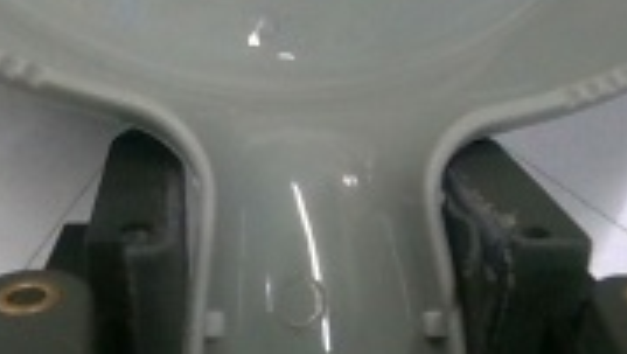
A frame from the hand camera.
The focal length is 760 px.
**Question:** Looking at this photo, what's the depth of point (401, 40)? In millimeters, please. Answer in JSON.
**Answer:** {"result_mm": 126}

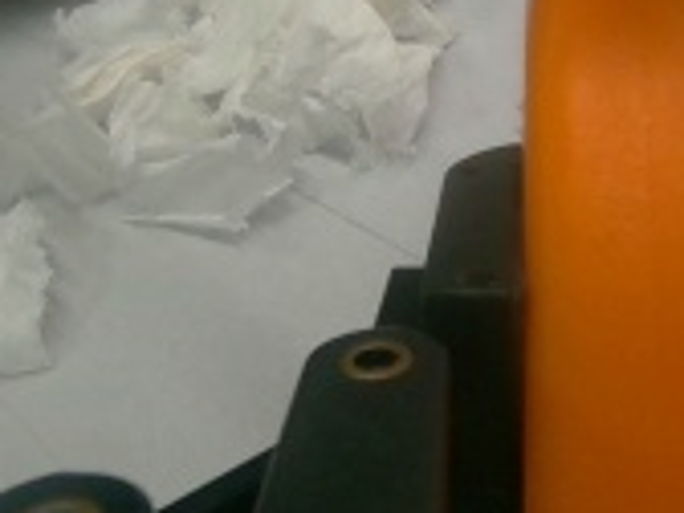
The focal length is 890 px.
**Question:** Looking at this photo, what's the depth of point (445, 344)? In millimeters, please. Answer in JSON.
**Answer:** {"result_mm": 77}

